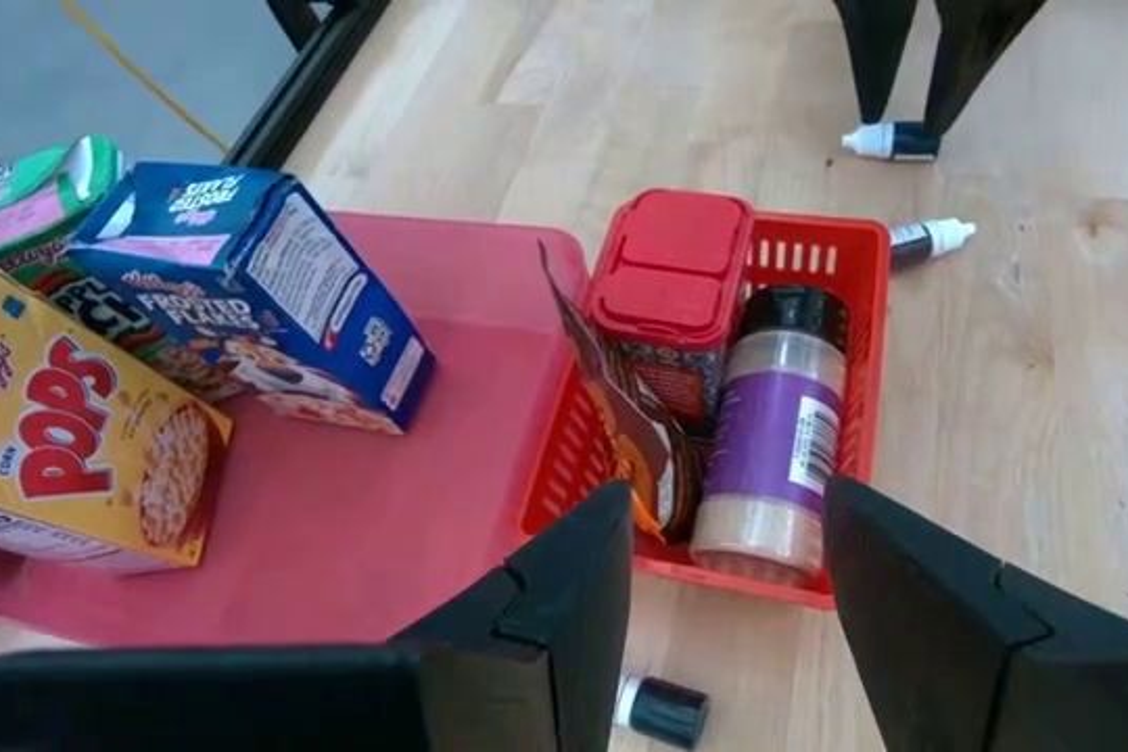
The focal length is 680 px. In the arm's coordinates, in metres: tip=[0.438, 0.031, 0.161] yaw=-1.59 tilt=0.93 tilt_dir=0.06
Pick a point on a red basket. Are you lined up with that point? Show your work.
Red basket: at (832, 260)
Going straight down, the gripper lands at: (737, 676)
Error right in the picture ~ 0.050 m
Error up in the picture ~ 0.152 m
Picture right, in the arm's axes = (cos(yaw), sin(yaw)) = (cos(-1.59), sin(-1.59)) = (-0.019, -1.000)
Picture up, in the arm's axes = (-sin(yaw), cos(yaw)) = (1.000, -0.019)
Move = error right * picture right + error up * picture up = 0.050 * (-0.019, -1.000) + 0.152 * (1.000, -0.019) = (0.151, -0.053) m
Goal = tip + move = (0.438, 0.031) + (0.151, -0.053) = (0.589, -0.022) m
Length of the move = sqrt(0.151**2 + (-0.053)**2) = 0.160 m
Lined up (within 0.02 m)? 0.160 >= 0.02, so no
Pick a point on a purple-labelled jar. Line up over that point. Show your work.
Purple-labelled jar: at (773, 431)
Going straight down, the gripper lands at: (737, 676)
Error right in the picture ~ 0.019 m
Error up in the picture ~ 0.072 m
Picture right, in the arm's axes = (cos(yaw), sin(yaw)) = (cos(-1.59), sin(-1.59)) = (-0.019, -1.000)
Picture up, in the arm's axes = (-sin(yaw), cos(yaw)) = (1.000, -0.019)
Move = error right * picture right + error up * picture up = 0.019 * (-0.019, -1.000) + 0.072 * (1.000, -0.019) = (0.072, -0.020) m
Goal = tip + move = (0.438, 0.031) + (0.072, -0.020) = (0.510, 0.011) m
Length of the move = sqrt(0.072**2 + (-0.020)**2) = 0.075 m
Lined up before moving (within 0.02 m)? 0.075 >= 0.02, so no
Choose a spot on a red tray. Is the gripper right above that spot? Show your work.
Red tray: at (435, 502)
Going straight down, the gripper lands at: (737, 676)
Error right in the picture ~ -0.127 m
Error up in the picture ~ 0.075 m
Picture right, in the arm's axes = (cos(yaw), sin(yaw)) = (cos(-1.59), sin(-1.59)) = (-0.019, -1.000)
Picture up, in the arm's axes = (-sin(yaw), cos(yaw)) = (1.000, -0.019)
Move = error right * picture right + error up * picture up = -0.127 * (-0.019, -1.000) + 0.075 * (1.000, -0.019) = (0.077, 0.126) m
Goal = tip + move = (0.438, 0.031) + (0.077, 0.126) = (0.515, 0.157) m
Length of the move = sqrt(0.077**2 + 0.126**2) = 0.148 m
Lined up (within 0.02 m)? 0.148 >= 0.02, so no
